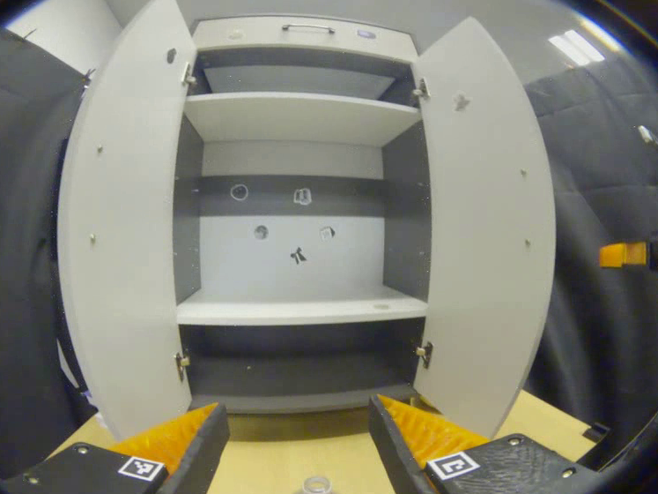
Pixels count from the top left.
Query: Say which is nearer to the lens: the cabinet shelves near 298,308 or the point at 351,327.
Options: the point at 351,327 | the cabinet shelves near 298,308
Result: the cabinet shelves near 298,308
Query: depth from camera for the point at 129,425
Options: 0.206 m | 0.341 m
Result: 0.206 m
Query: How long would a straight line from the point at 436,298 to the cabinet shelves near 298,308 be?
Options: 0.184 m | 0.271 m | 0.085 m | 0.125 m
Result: 0.271 m
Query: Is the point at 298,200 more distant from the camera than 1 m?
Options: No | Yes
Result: No
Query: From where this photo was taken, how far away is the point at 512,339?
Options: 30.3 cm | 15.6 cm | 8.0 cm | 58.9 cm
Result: 30.3 cm
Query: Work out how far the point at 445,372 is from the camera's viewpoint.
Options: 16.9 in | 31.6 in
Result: 16.9 in
